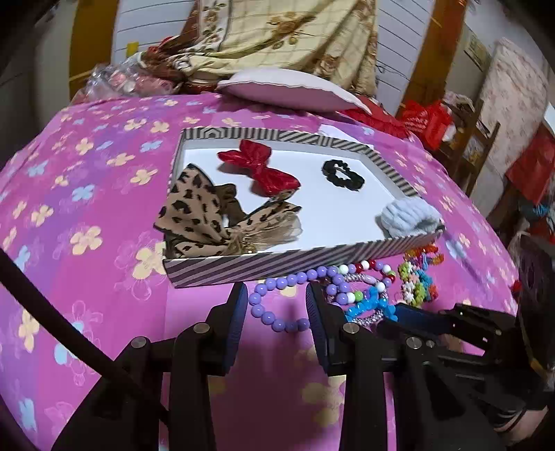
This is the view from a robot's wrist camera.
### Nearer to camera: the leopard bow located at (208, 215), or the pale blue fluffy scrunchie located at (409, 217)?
The leopard bow

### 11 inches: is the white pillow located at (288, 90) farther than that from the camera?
Yes

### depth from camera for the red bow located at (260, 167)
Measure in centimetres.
24.3 centimetres

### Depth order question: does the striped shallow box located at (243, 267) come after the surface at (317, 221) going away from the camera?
No

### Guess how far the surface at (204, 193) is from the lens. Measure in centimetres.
13.6 centimetres

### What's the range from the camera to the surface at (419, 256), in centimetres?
22.2 centimetres

